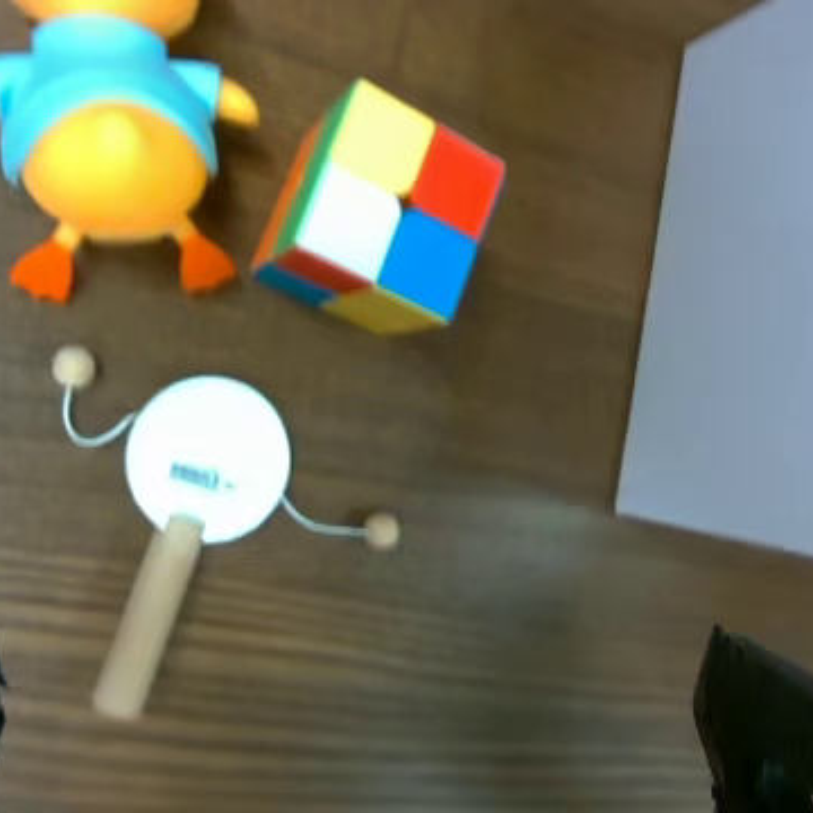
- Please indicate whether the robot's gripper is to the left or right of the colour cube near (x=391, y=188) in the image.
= left
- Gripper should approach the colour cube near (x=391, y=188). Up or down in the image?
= up
